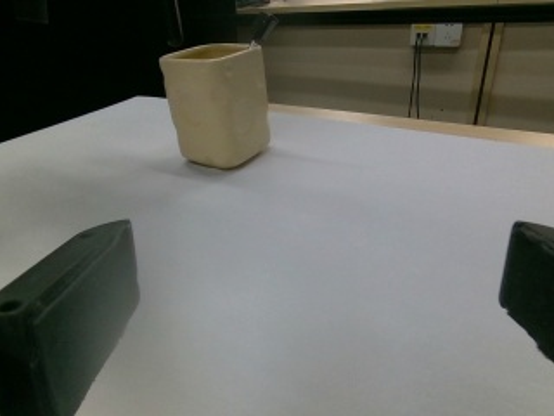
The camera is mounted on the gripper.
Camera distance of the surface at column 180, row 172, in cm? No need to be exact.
Roughly 39 centimetres.
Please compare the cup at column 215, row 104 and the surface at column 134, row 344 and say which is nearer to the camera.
The surface at column 134, row 344, I think.
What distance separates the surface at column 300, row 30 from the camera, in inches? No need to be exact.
The depth is 62 inches.
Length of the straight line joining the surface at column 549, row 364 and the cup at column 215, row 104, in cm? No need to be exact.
I get 30 centimetres.
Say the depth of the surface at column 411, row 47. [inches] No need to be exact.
Around 54 inches.
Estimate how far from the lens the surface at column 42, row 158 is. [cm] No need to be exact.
46 centimetres or so.
